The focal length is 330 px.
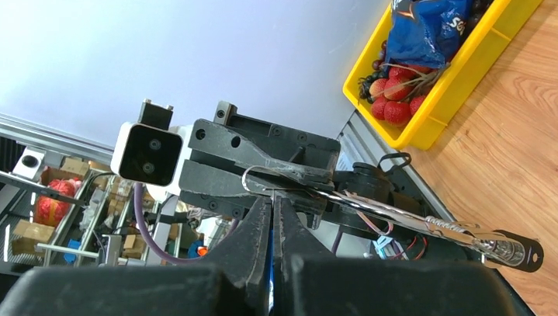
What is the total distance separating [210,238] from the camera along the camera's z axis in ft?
4.355

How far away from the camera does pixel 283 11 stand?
0.595 meters

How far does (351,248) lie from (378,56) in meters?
0.356

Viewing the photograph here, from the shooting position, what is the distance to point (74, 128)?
653 mm

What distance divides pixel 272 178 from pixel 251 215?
0.059m

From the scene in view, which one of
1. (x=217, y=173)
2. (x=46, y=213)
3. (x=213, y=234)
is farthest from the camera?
(x=46, y=213)

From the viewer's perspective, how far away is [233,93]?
66.3cm

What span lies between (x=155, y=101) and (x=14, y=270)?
4.507m

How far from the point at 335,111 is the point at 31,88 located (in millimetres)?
589

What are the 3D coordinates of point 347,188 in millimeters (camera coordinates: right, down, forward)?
(83, 37, 407)

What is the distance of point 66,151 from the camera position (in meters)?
0.654

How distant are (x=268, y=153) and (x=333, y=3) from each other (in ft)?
1.564

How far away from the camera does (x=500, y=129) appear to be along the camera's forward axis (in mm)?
402

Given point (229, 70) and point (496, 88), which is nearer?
point (496, 88)

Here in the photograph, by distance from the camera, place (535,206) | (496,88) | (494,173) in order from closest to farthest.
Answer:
(535,206), (494,173), (496,88)

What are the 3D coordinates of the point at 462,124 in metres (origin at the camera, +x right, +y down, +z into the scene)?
(0.250, -0.045, 0.455)

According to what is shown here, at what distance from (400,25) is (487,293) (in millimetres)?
515

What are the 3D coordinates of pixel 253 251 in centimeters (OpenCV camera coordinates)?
(-0.7, 2.4, 8.5)

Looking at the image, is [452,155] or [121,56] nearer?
[452,155]

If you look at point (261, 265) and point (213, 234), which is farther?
point (213, 234)

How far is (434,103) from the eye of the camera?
17.30 inches

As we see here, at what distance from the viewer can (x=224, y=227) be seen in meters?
1.288

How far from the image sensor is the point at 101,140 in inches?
26.60
